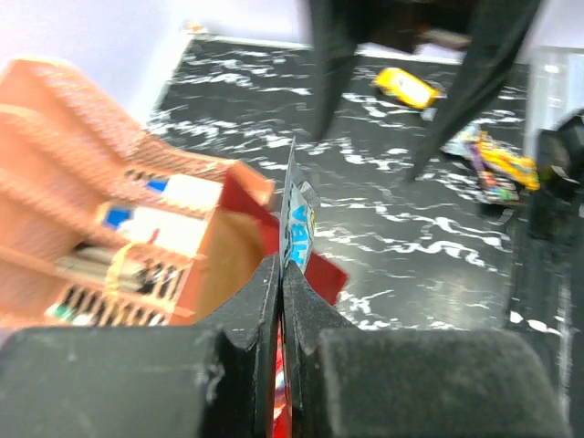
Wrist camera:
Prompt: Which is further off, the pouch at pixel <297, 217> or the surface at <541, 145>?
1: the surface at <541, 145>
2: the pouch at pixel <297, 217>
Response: 1

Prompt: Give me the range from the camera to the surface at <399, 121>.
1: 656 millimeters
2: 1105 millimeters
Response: 1

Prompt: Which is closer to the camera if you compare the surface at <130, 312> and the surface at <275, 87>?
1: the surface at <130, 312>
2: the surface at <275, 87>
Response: 1

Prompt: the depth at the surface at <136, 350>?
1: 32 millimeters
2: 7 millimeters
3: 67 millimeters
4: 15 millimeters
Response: 1

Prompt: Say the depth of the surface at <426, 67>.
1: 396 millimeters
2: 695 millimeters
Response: 2

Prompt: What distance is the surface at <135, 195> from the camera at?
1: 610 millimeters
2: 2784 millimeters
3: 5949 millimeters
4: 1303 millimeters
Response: 1

